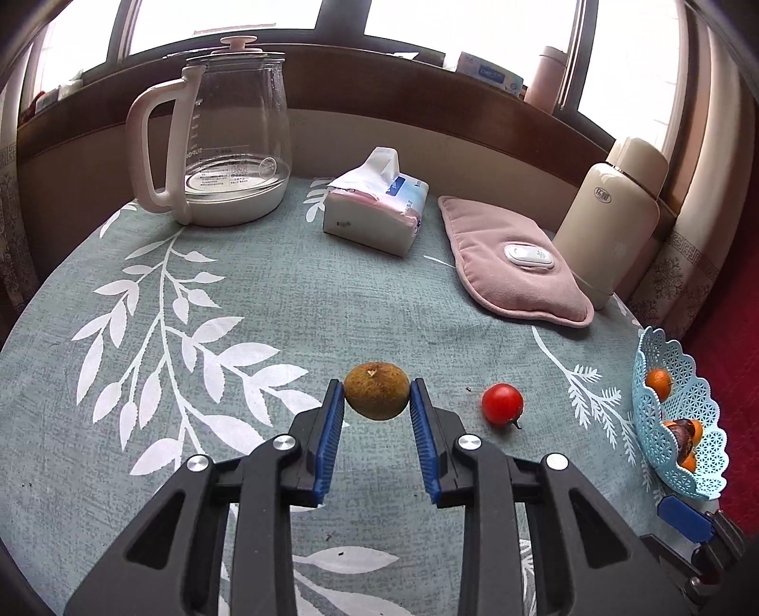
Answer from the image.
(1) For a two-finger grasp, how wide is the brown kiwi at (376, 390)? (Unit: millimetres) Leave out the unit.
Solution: 27
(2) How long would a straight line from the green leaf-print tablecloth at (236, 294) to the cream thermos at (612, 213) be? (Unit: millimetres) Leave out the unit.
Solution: 409
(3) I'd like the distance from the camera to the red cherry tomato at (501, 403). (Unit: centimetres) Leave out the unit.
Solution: 16.1
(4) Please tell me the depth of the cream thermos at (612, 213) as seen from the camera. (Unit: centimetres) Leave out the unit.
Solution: 25.4
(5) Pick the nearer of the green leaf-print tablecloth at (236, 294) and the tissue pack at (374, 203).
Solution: green leaf-print tablecloth
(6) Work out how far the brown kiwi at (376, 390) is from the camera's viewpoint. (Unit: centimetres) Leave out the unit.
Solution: 11.2
